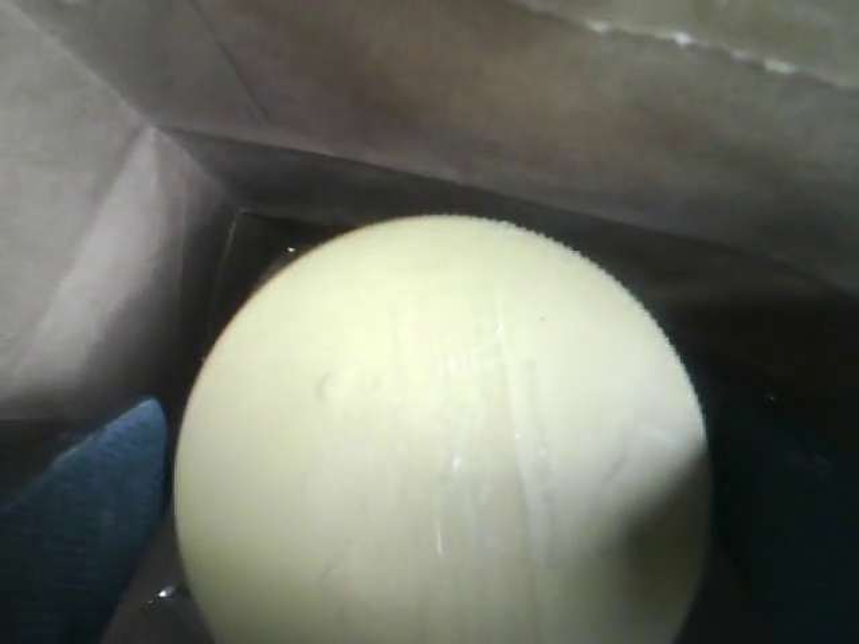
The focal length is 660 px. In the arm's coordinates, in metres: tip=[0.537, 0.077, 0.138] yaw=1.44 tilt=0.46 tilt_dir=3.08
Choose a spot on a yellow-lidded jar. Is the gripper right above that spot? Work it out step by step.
Yellow-lidded jar: pixel (443, 444)
Where the gripper would land: (436, 480)
Error right in the image ≈ 0.000 m
Error up in the image ≈ 0.012 m
Image right, in the arm's axes = (cos(yaw), sin(yaw)) = (cos(1.44), sin(1.44)) = (0.130, 0.991)
Image up, in the arm's axes = (-sin(yaw), cos(yaw)) = (-0.991, 0.130)
Move = error right × image right + error up × image up = 0.000 × (0.130, 0.991) + 0.012 × (-0.991, 0.130) = (-0.012, 0.002) m
Goal = tip + move = (0.537, 0.077) + (-0.012, 0.002) = (0.525, 0.079) m
Distance to move = √((-0.012)² + 0.002²) = 0.012 m
Lined up (within 0.02 m)? 0.012 < 0.02, so yes
